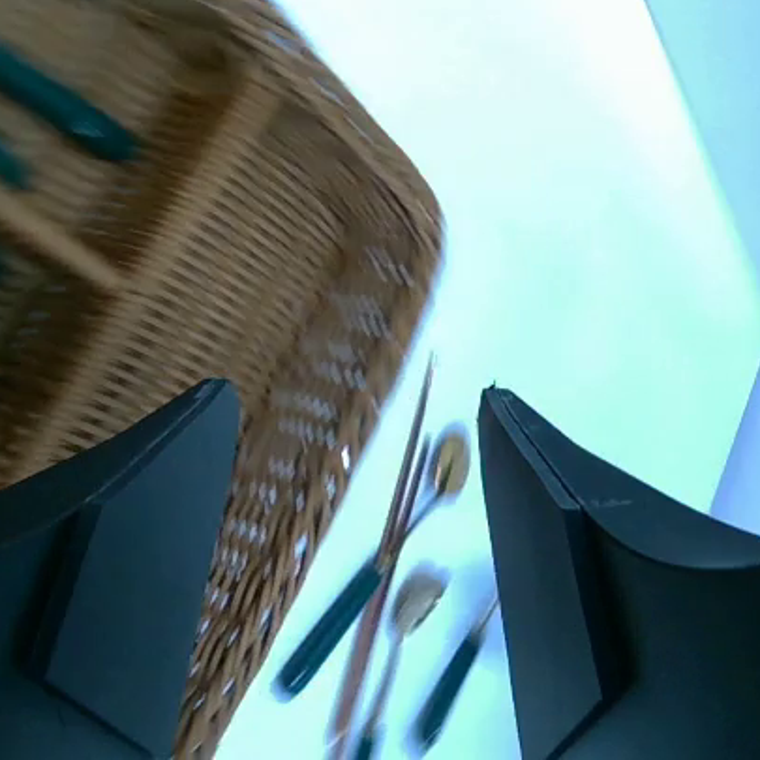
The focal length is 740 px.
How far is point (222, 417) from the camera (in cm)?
14.3
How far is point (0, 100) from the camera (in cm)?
23.7
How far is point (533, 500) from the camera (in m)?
0.094
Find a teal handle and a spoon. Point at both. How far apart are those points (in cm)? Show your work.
Teal handle: pixel (353, 599), depth ≈ 40.7 cm
Spoon: pixel (449, 460), depth ≈ 45.9 cm
Gap in the image plane ≈ 8.9 cm
Depth gap = 45.9 - 40.7 = 5.2 cm
Straight-line distance = √(gap in the image plane² + depth gap²) = √(8.9² + 5.2²) = 10.3 cm
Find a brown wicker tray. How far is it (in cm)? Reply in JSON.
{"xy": [261, 252], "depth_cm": 32.3}
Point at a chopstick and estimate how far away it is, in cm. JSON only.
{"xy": [408, 483], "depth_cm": 43.6}
